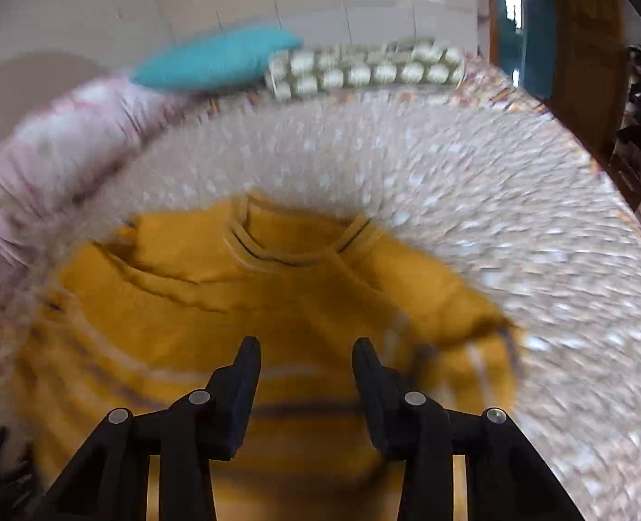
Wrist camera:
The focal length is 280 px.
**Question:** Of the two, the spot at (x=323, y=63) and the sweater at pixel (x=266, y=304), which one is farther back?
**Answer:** the spot at (x=323, y=63)

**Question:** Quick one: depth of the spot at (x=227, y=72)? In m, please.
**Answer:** 0.514 metres

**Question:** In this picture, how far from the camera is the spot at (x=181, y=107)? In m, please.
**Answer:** 0.643 metres

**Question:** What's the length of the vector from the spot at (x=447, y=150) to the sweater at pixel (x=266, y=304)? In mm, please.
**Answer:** 289 millimetres

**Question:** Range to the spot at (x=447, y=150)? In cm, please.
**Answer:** 31.0 centimetres

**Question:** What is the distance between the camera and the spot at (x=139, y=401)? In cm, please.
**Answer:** 13.5 centimetres

